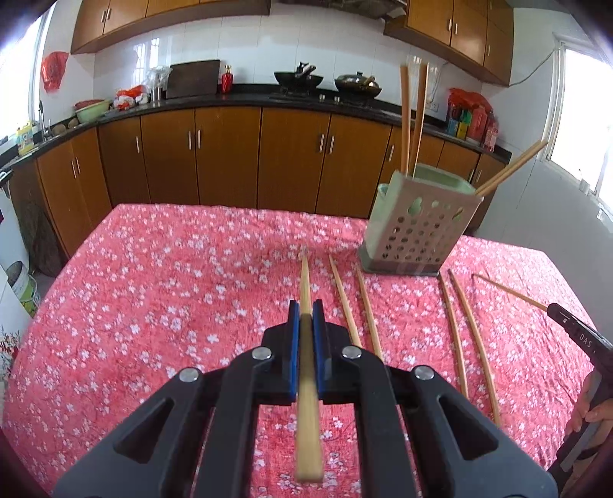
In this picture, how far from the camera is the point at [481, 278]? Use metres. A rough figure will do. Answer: 0.33 metres
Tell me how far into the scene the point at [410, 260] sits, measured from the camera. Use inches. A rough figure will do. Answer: 12 inches
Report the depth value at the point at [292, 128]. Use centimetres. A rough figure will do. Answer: 117 centimetres
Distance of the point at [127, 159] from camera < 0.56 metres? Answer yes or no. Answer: no
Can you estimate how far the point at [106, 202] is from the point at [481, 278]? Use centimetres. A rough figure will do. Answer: 200 centimetres
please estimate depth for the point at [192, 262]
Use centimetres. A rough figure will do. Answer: 28 centimetres
